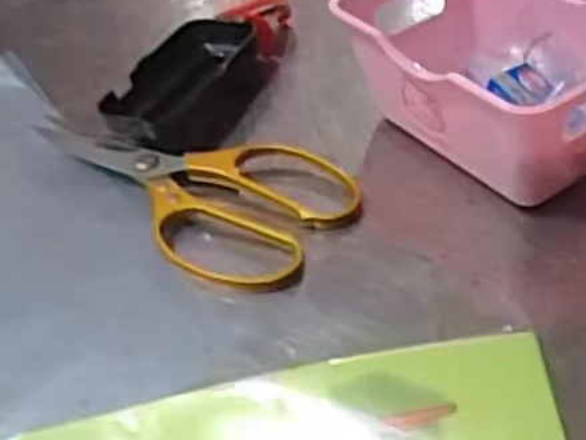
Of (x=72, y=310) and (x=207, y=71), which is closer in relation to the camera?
(x=72, y=310)

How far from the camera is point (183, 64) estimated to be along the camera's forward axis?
55.0 centimetres

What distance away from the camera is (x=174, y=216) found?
0.446 m

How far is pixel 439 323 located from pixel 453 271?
0.029 m

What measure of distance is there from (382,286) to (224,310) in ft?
0.228

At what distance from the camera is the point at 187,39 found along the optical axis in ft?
1.868

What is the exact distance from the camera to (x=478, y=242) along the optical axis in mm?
409

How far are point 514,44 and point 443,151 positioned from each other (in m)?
0.079

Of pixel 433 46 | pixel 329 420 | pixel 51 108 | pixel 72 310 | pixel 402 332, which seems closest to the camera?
pixel 329 420

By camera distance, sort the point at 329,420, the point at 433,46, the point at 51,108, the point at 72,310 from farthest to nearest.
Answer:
the point at 51,108 → the point at 433,46 → the point at 72,310 → the point at 329,420

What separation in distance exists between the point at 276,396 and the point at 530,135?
0.524 ft

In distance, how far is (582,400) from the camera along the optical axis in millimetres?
352

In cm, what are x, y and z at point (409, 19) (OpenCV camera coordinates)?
(6.4, -11.1, 49.0)

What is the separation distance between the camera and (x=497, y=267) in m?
0.395

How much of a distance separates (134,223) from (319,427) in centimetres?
19.6

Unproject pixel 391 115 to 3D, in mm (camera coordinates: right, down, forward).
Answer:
(53, -56, 479)

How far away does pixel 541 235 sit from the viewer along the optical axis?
15.98 inches

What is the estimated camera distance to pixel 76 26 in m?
0.635

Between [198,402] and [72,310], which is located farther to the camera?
[72,310]

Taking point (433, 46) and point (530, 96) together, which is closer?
point (530, 96)

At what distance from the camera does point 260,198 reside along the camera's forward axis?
17.91 inches

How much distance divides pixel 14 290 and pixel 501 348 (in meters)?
0.244

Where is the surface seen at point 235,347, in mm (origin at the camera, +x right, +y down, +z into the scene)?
(-23, 53, 387)
